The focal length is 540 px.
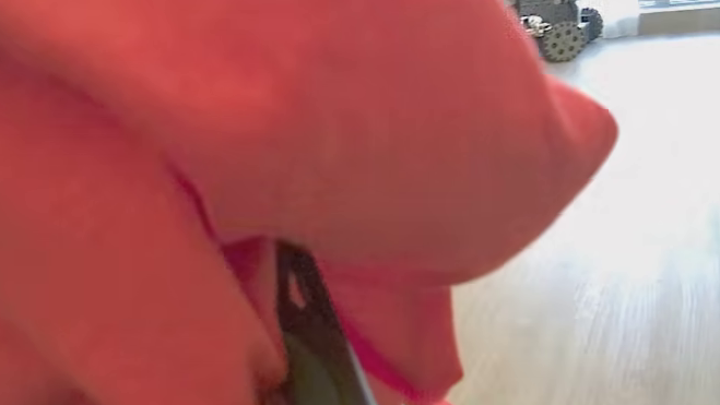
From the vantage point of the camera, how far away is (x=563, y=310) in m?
1.085

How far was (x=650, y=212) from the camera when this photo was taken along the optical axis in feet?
4.590

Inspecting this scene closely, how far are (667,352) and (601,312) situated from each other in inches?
4.82

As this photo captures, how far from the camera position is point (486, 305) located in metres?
1.119

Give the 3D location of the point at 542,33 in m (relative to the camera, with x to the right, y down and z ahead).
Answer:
(0.927, -0.880, 2.947)

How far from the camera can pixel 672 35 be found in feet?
10.373

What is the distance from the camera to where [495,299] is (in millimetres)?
1130

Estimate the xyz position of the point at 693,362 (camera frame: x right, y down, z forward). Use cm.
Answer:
(49.4, 23.8, 94.4)

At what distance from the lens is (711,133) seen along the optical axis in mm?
1797

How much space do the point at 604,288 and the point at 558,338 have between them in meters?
0.188

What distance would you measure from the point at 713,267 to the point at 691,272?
0.150 feet

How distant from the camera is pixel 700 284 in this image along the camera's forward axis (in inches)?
44.33

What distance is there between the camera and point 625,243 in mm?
1279

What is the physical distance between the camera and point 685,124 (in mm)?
1896

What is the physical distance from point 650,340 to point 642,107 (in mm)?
1364

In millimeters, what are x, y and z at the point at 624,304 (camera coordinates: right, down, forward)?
(463, 177, 1092)
